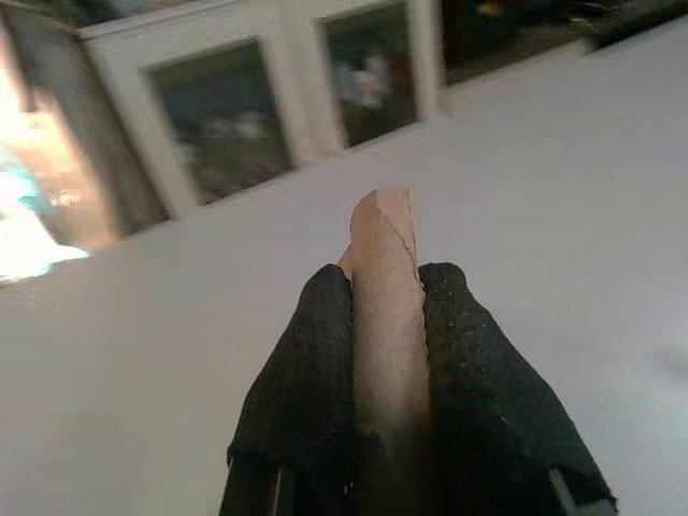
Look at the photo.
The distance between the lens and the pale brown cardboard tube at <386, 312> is 7.7 cm.
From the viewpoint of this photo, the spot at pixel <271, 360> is 6.9 cm away.
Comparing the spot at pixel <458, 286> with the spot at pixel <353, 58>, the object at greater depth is the spot at pixel <353, 58>.
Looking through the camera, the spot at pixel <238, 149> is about 90.3 cm away.
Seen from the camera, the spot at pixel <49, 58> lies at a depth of 87.3 cm.
